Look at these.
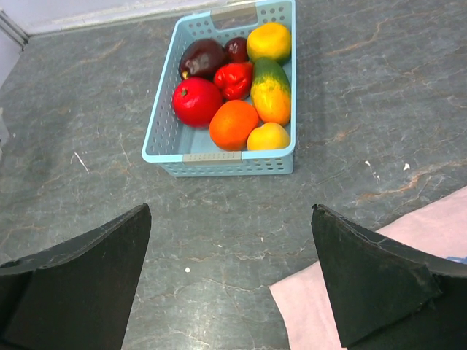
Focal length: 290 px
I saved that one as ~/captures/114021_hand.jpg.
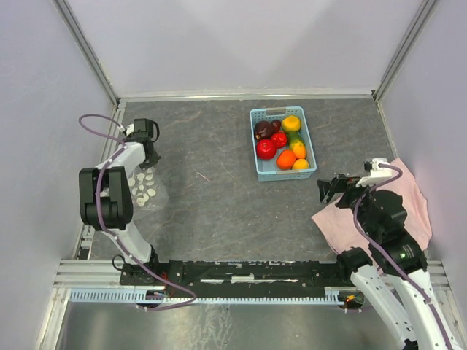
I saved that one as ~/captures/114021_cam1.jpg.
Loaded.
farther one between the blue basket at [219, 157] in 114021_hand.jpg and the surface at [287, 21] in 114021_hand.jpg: surface at [287, 21] in 114021_hand.jpg
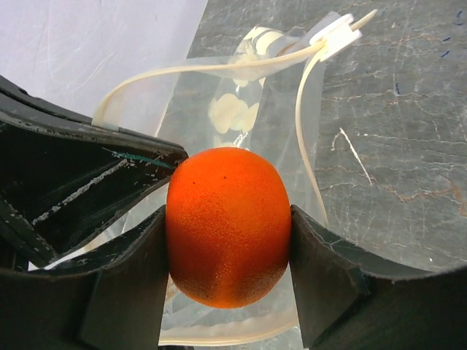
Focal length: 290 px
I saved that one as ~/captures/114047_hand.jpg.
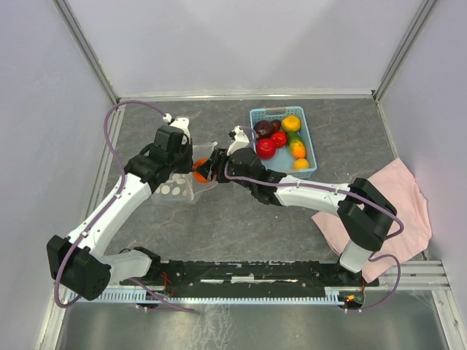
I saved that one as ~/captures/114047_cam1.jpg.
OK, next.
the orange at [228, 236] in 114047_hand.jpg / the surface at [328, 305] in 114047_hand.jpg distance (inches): 1.7
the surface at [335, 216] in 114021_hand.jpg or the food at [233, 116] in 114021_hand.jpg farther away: food at [233, 116] in 114021_hand.jpg
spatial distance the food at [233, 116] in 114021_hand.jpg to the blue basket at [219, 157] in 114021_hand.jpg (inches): 2.9
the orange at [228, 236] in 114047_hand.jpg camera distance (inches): 4.3
